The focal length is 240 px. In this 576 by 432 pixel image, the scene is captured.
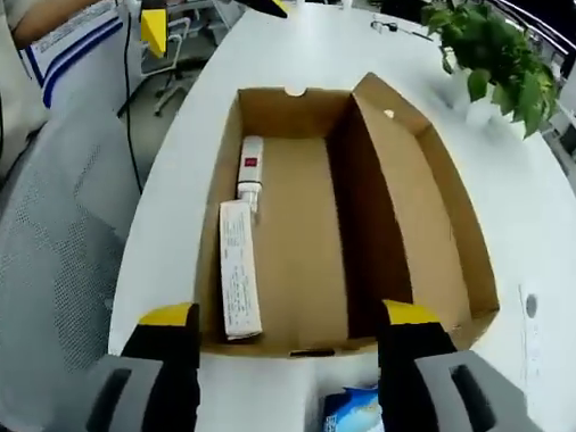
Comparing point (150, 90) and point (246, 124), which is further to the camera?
point (150, 90)

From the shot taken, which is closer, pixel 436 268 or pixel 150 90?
pixel 436 268

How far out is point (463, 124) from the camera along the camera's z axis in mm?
417

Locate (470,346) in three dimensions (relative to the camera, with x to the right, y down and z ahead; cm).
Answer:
(12.3, 9.1, 10.9)

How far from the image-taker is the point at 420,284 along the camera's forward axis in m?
0.162

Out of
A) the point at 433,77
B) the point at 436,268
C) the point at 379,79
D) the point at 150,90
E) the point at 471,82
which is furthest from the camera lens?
the point at 150,90

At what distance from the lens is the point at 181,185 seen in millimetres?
301

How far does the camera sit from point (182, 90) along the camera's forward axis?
5.180 ft

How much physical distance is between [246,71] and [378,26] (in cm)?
71.0

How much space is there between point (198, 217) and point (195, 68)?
2017mm

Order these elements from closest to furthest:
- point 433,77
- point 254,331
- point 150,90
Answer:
point 254,331 → point 433,77 → point 150,90

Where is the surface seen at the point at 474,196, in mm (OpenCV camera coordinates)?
(311, -28, 313)

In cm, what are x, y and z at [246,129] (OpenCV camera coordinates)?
(-6.0, -12.4, 32.5)

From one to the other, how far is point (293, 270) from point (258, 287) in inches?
1.57

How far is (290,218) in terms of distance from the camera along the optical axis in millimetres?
279

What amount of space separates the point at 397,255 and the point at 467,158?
0.341 meters

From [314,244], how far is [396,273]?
10.7 centimetres

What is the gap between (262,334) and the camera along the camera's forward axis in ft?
0.700

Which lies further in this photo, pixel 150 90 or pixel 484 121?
pixel 150 90

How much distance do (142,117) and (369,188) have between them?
76.77 inches

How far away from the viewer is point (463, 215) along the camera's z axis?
0.253 m

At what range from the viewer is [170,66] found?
3.885 ft

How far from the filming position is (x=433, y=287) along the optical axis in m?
0.174
